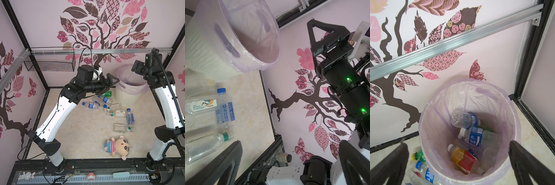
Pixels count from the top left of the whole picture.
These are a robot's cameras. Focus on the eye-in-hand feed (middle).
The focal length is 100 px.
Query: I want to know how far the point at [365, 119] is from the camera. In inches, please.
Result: 7.5 in
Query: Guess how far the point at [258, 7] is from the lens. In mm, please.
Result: 417 mm
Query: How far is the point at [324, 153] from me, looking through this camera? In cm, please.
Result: 65.6 cm
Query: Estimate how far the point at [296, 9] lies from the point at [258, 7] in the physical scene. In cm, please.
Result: 30.6 cm
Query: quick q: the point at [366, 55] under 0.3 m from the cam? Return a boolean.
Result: true
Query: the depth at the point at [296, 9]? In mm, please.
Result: 604 mm
